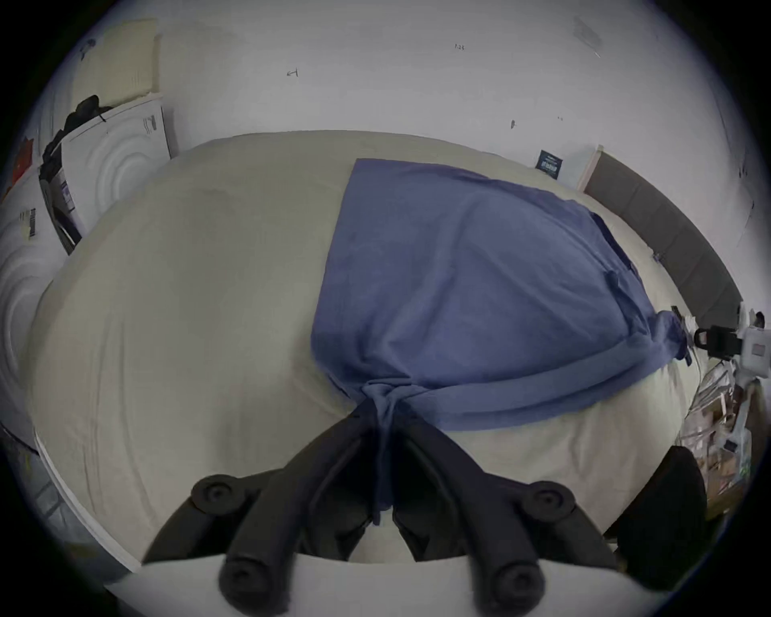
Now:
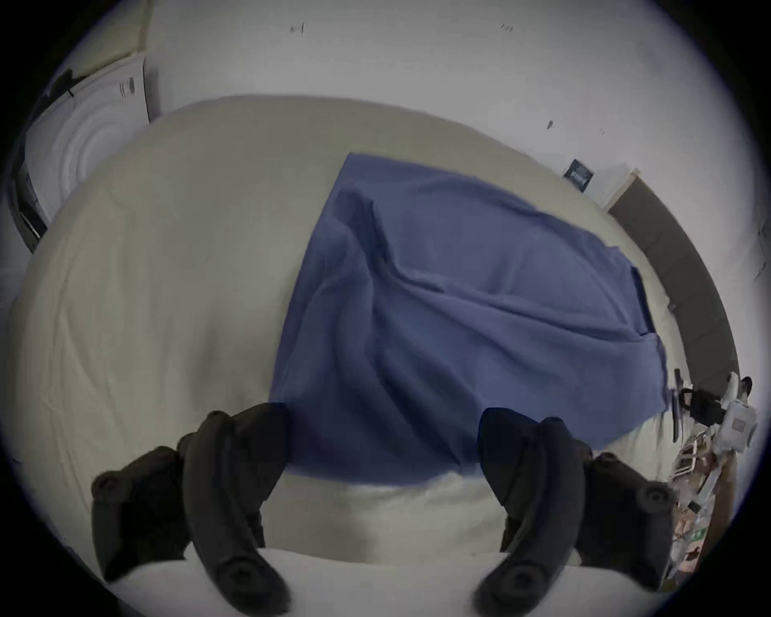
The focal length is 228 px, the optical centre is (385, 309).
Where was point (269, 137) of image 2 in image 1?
[296, 159]
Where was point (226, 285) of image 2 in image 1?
[298, 216]
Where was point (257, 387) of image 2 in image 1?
[324, 249]
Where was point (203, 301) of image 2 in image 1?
[284, 223]
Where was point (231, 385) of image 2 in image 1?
[307, 249]
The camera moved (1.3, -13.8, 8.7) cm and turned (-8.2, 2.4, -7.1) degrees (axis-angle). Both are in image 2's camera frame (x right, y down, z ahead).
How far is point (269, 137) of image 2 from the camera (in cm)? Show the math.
In image 1: (296, 159)
Lens distortion: too large to triangulate
Depth by eye ≈ 24.7 cm
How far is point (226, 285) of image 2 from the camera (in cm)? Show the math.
In image 1: (298, 216)
Lens distortion: too large to triangulate
Depth by eye ≈ 13.1 cm
